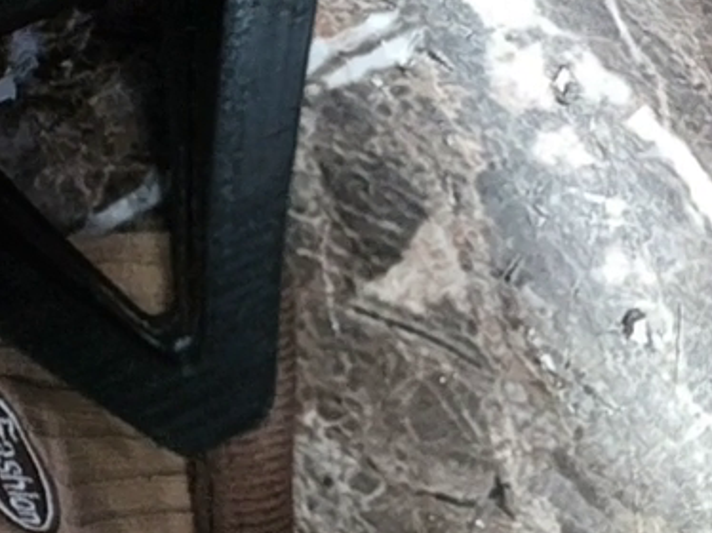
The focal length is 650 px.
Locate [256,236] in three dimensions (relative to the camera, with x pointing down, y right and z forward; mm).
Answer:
(-3, -11, 73)

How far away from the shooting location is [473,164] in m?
0.099

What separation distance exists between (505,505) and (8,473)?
0.081m

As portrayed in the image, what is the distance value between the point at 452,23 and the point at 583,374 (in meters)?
0.059

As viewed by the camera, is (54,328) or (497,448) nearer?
(54,328)

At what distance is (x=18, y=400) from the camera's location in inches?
3.60

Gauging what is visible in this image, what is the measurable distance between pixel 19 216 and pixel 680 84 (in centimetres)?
10.2

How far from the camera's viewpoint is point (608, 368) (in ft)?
0.322

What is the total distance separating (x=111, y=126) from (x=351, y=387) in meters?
0.057

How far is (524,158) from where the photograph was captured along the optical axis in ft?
0.324

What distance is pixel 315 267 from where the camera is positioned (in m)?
0.099

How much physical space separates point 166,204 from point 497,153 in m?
0.052

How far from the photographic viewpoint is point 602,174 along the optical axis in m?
0.099

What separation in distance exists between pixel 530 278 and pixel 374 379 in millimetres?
28

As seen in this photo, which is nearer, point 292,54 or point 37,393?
point 292,54

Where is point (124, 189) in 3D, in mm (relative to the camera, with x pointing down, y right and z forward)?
(-12, -37, 100)

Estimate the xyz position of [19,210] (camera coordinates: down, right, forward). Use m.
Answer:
(-0.007, -0.041, 0.073)

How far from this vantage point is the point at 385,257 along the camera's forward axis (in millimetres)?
99

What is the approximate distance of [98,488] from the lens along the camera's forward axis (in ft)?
0.307

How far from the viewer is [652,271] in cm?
9.8
